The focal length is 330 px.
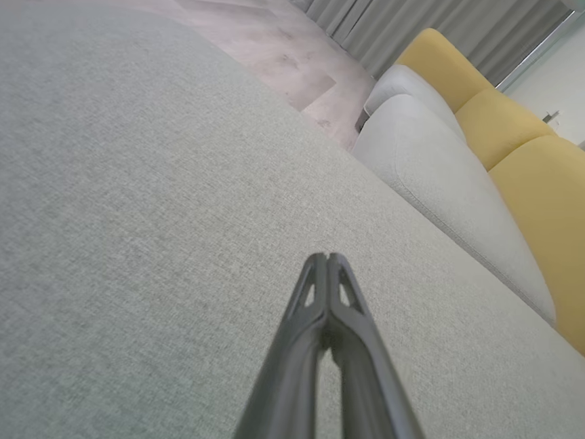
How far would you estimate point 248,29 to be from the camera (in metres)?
1.816

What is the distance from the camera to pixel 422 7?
2.988 metres

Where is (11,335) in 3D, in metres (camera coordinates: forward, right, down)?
(0.124, -0.102, 0.042)

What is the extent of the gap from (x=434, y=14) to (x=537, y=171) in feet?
8.129

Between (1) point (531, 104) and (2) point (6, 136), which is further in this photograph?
(1) point (531, 104)

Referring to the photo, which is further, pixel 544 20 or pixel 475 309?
pixel 544 20

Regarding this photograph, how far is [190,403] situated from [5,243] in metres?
0.100

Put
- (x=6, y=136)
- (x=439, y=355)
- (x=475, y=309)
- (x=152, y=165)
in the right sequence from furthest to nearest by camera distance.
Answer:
(x=475, y=309)
(x=439, y=355)
(x=152, y=165)
(x=6, y=136)

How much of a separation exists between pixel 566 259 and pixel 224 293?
101.9cm

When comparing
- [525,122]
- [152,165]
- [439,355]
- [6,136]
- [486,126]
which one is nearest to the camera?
[6,136]

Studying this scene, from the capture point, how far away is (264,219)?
0.761 feet

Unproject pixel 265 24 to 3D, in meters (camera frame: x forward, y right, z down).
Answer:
(2.114, -0.163, -1.208)

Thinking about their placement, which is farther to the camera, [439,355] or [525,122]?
[525,122]

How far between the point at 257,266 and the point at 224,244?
2.3cm

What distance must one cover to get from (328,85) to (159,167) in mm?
2040

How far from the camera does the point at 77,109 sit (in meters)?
0.210

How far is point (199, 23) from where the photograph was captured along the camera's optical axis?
1.472 m

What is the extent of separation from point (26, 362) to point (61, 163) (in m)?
0.101

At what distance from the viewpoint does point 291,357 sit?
64 millimetres

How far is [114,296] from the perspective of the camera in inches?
5.92

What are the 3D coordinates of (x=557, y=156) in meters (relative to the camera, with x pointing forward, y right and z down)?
(1.176, 1.020, -0.247)

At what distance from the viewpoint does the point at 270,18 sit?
227.0 centimetres

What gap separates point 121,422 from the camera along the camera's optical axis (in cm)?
12.4
